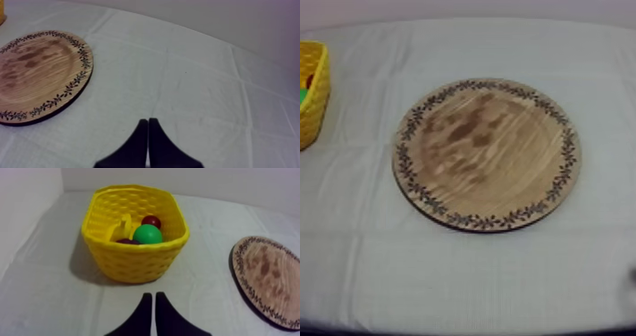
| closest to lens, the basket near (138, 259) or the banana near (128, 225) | the basket |
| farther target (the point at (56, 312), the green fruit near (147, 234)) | the green fruit near (147, 234) |
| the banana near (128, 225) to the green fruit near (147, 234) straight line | 3.3 inches |
